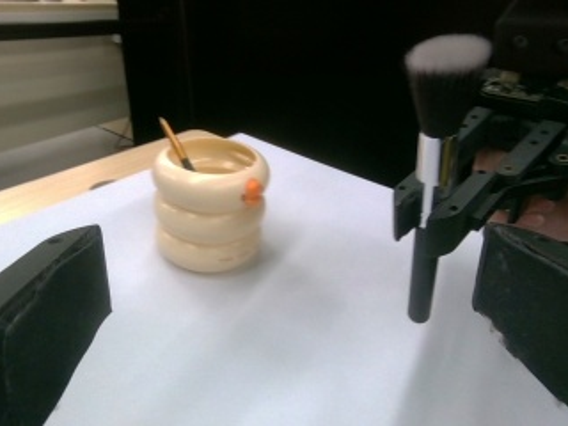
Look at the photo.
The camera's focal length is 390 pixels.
1. How far away does pixel (11, 109) sit from the point where this was shot?
[A] 72.3 centimetres
[B] 129.3 centimetres
[C] 231.3 centimetres
[B]
2. How far away does pixel (343, 149) sit from the point where this was shot?
[A] 24.7 centimetres
[B] 52.1 centimetres
[C] 109.6 centimetres
[C]
3. How far away does pixel (119, 55) sit from the point where this was shot?
[A] 158.2 centimetres
[B] 79.0 centimetres
[A]
4. How far away does pixel (325, 279) sit from the point where this was shot?
[A] 16.4 centimetres
[B] 24.4 centimetres
[C] 54.3 centimetres
[D] 36.4 centimetres
[D]
5. How far away does pixel (425, 217) sit from the point where this was shot?
[A] 17.4 centimetres
[B] 28.9 centimetres
[A]
6. How far away does pixel (84, 82) sit from the point where this was shot?
[A] 74.2 centimetres
[B] 149.0 centimetres
[C] 299.0 centimetres
[B]
7. How far apart are pixel (119, 55) and pixel (343, 149) in real space, point to point?
[A] 79.0 centimetres
[B] 110.6 centimetres
[B]
